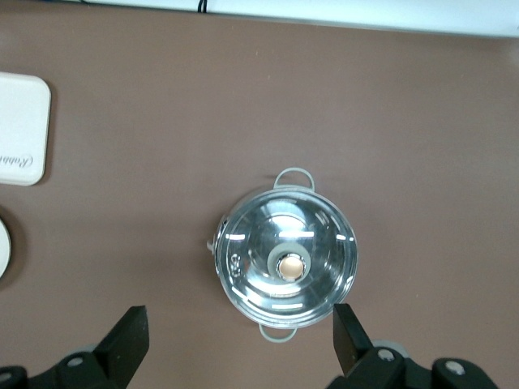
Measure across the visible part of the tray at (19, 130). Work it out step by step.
Physical span: about 22.5 cm
Edges: (25, 74), (25, 185)
Apparent span = 185 - 74 = 111 px
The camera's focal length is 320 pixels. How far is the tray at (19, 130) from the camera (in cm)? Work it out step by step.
Distance from the camera = focal length * physical span / apparent span = 320 * 22.5 / 111 = 64.9 cm
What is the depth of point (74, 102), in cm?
63.9
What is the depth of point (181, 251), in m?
0.66
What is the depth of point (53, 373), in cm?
9.9
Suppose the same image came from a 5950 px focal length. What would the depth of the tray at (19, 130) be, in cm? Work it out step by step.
Distance from the camera = focal length * physical span / apparent span = 5950 * 22.5 / 111 = 1206.1 cm
